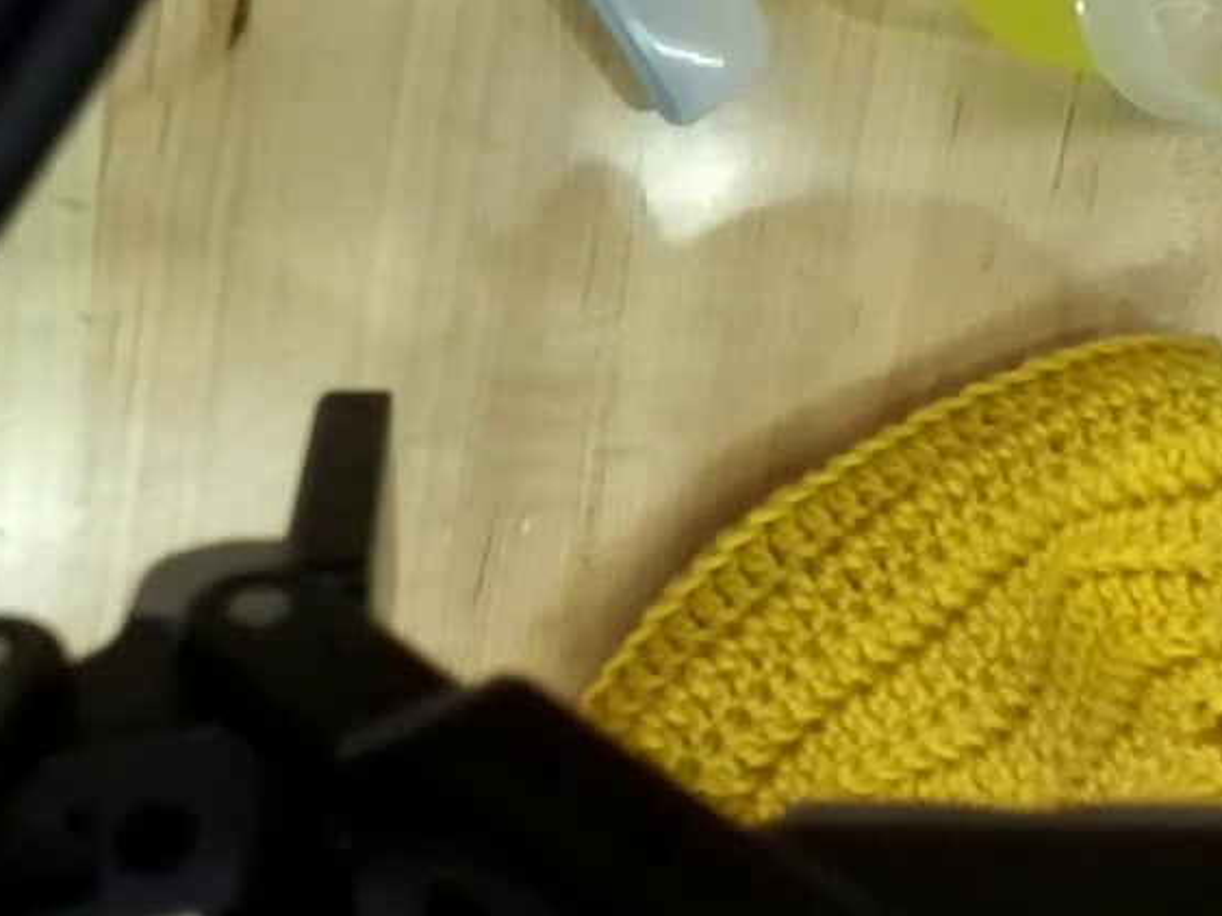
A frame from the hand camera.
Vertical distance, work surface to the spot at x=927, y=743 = 44mm.
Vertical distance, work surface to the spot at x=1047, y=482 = 33mm.
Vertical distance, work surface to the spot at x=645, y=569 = 0mm.
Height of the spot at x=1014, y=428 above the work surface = 24mm.
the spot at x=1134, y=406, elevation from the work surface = 29mm.
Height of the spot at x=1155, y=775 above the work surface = 38mm.
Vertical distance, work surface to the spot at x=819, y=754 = 43mm.
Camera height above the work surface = 288mm.
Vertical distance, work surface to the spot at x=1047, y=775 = 46mm.
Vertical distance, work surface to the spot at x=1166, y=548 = 35mm.
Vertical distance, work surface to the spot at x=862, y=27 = 0mm.
